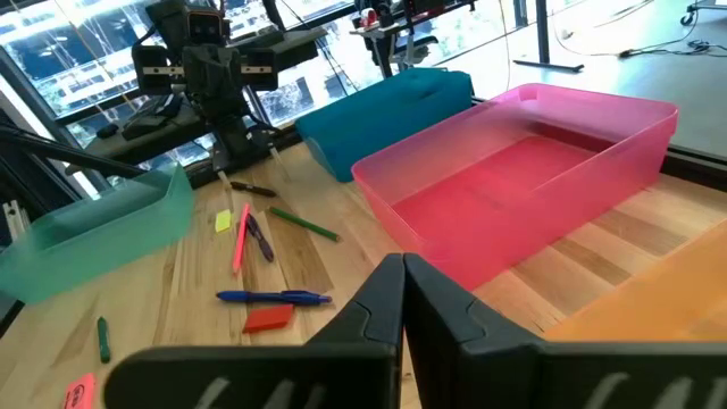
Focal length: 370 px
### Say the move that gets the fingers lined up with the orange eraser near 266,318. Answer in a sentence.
Move the gripper 108 millimeters left and 163 millimeters down.

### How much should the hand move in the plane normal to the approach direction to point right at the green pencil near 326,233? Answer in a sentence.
To line the gripper up with the green pencil near 326,233 in its own frame, it should move 63 millimeters left and 127 millimeters down.

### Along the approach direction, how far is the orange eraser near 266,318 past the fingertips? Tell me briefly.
188 millimeters along the approach axis.

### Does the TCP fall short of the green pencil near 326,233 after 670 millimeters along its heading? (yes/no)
no

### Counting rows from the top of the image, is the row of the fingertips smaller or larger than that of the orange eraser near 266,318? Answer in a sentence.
The row number is smaller for the fingertips.

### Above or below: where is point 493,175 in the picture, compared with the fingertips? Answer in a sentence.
In the picture, point 493,175 is above the fingertips.

